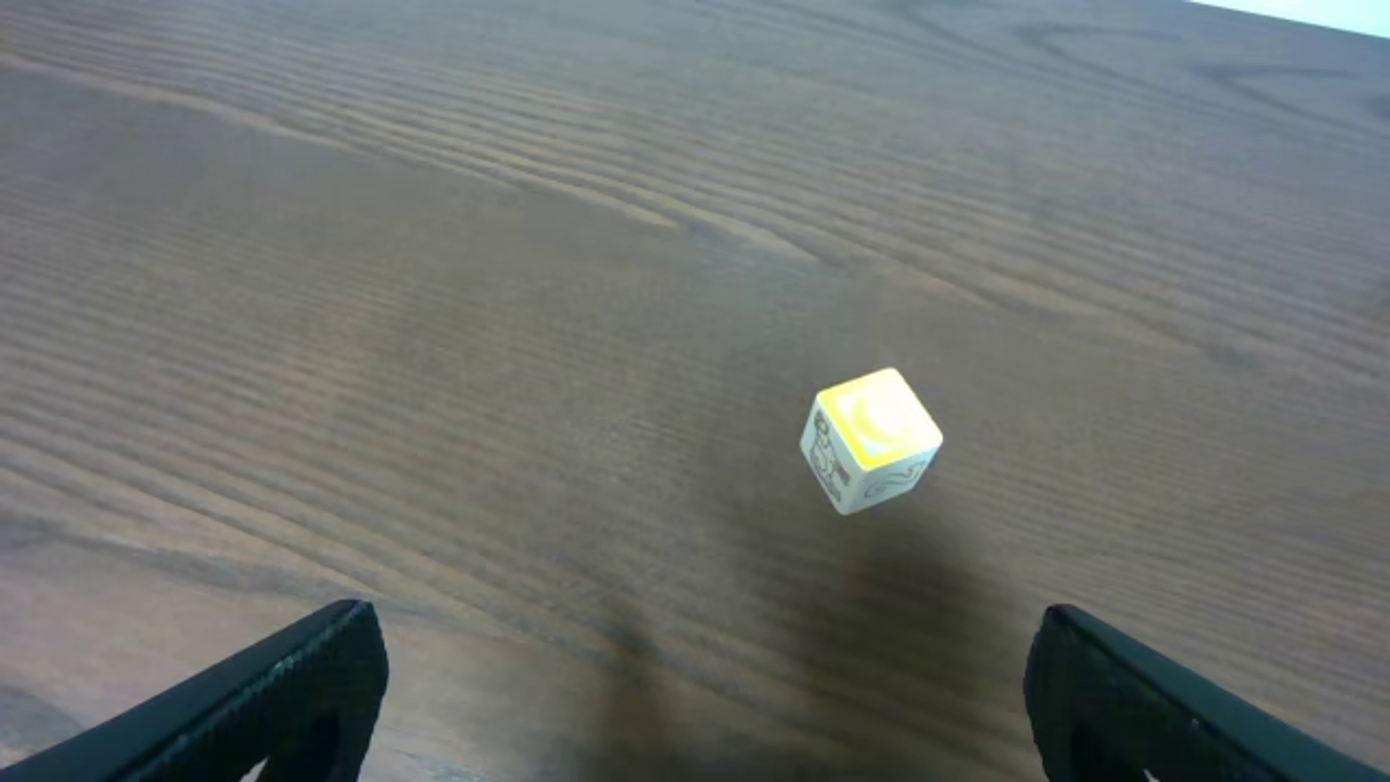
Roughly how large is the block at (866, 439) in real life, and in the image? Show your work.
Real span: about 3.9 cm
Edges: (813, 467), (925, 410)
Span in the image = sqrt((925 - 813)^2 + (467 - 410)^2) = 126 px
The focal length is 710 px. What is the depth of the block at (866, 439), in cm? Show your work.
Distance = focal length * real span / span in the image = 710 * 3.9 / 126 = 22.0 cm
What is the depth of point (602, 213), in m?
0.30
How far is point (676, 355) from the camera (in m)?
0.26
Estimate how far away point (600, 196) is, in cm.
30.7
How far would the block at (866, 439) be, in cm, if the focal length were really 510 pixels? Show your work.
Distance = focal length * real span / span in the image = 510 * 3.9 / 126 = 15.8 cm
